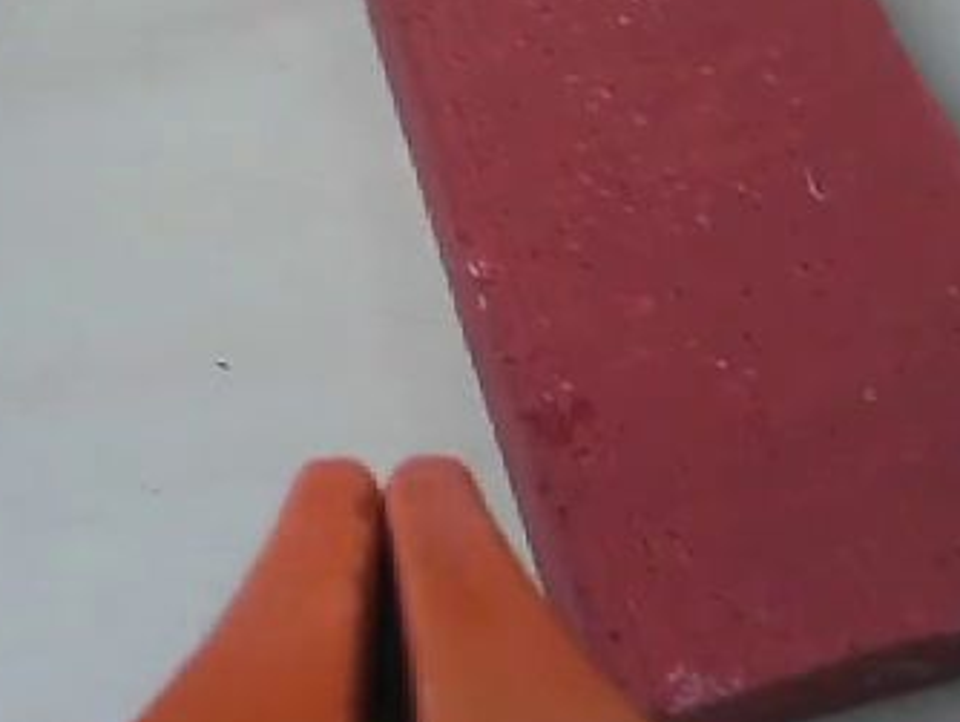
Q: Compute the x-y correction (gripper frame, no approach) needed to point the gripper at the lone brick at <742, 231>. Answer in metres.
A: right by 0.085 / down by 0.050
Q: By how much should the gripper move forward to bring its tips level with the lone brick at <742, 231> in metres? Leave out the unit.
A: 0.201
